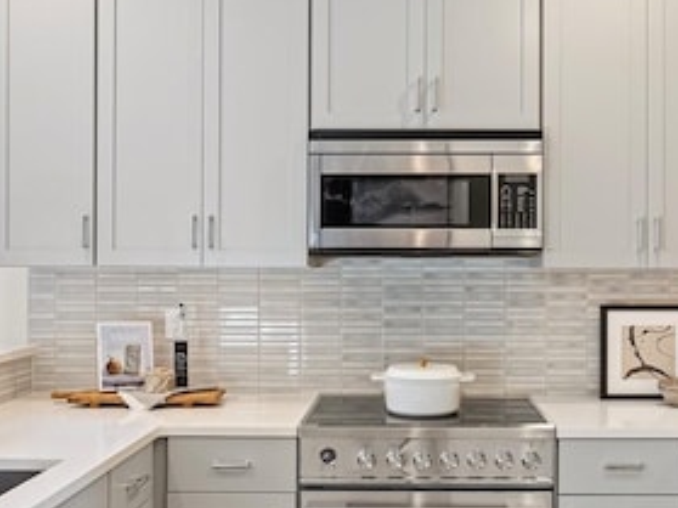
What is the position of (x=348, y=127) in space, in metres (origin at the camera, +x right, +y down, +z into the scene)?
(0.04, -0.41, 3.05)

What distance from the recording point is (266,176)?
10.1 ft

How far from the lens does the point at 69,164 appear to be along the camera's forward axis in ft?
10.3

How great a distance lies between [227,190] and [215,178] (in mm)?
56

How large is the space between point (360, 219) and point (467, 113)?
19.3 inches

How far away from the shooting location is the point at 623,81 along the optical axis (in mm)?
3000

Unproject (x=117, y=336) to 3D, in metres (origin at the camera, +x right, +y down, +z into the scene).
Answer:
(-0.76, 0.29, 3.29)

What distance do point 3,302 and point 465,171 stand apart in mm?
1738

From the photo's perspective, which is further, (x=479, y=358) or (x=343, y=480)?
(x=479, y=358)

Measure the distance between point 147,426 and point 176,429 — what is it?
0.09 m

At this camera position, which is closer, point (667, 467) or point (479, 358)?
point (667, 467)

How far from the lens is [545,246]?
9.89ft

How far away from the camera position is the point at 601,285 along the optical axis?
3.30 m

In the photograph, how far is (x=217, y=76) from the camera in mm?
3096

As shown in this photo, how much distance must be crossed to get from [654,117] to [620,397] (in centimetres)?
97

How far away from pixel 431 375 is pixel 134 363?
3.51 ft

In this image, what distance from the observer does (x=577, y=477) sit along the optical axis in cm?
271

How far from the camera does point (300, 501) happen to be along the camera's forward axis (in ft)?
9.05

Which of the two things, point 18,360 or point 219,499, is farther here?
point 18,360

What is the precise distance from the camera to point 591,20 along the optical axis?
3.01 metres

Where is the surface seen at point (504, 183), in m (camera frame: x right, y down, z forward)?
(0.53, -0.22, 2.97)
